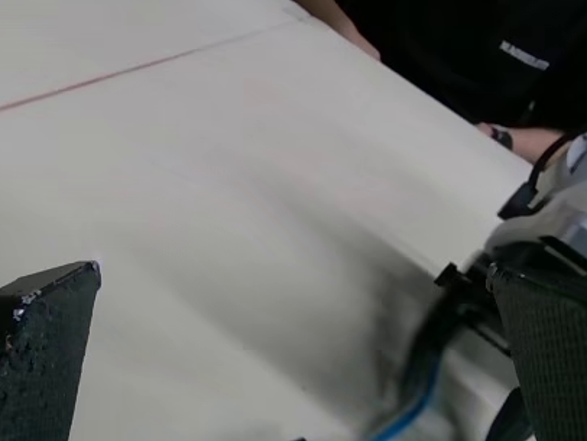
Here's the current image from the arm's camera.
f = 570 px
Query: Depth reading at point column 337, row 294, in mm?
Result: approx. 310 millimetres
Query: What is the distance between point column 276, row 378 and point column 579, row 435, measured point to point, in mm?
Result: approx. 174 millimetres
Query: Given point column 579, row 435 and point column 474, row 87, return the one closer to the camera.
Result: point column 579, row 435
